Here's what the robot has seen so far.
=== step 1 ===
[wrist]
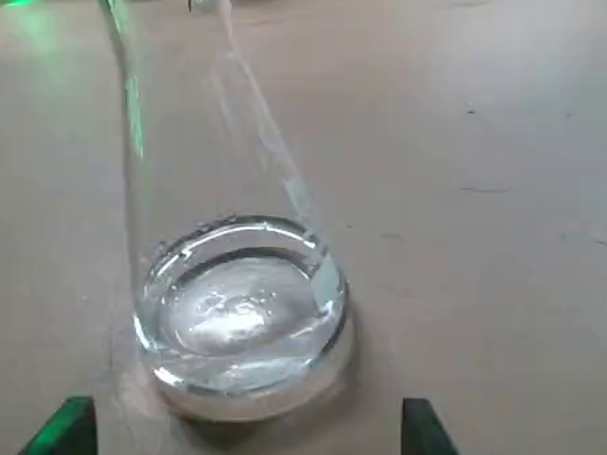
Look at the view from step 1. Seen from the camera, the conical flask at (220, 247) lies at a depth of 23.5cm.
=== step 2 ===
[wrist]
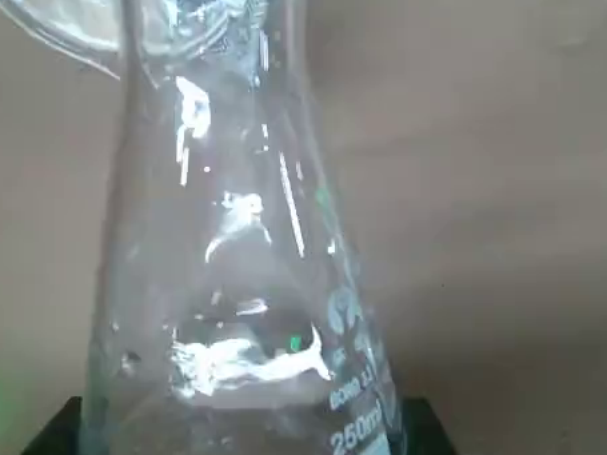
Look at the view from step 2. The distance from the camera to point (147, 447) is 16.4cm.
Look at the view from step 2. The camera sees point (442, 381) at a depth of 56.1cm.
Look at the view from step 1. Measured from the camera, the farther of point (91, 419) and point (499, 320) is point (499, 320).
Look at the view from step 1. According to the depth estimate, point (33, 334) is 21.6cm from the camera.
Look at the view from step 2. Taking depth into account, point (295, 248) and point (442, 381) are 26.3cm apart.
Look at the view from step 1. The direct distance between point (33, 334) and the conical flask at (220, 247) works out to 8.8cm.
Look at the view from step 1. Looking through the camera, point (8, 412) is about 18.6cm away.
